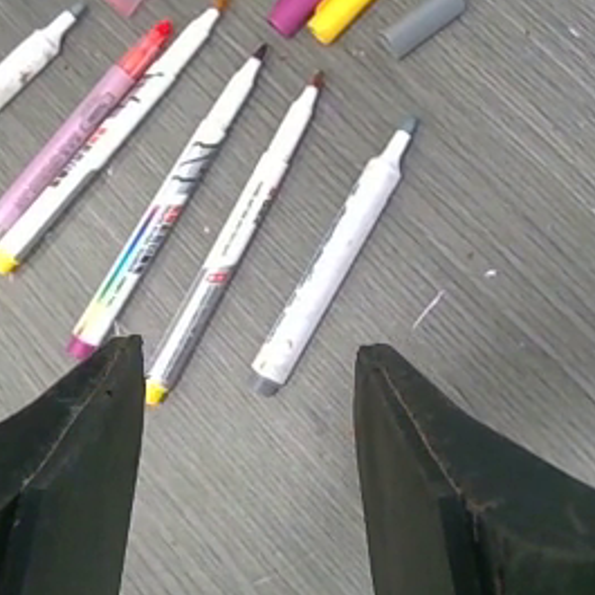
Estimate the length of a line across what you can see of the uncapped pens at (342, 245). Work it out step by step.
Physical span ~ 11.0 cm
Opposite edges: (260, 388), (415, 120)
Span in pixels = sqrt((415 - 260)**2 + (388 - 120)**2) = 310 px
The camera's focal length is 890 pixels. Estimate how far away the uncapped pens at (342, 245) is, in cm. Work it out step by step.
Depth = focal length * physical span / span in pixels = 890 * 11.0 / 310 = 31.6 cm
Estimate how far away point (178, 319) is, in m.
0.32
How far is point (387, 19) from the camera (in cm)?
32.6
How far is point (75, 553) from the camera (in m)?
0.09
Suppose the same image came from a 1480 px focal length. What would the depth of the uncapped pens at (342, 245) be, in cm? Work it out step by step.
Depth = focal length * physical span / span in pixels = 1480 * 11.0 / 310 = 52.5 cm
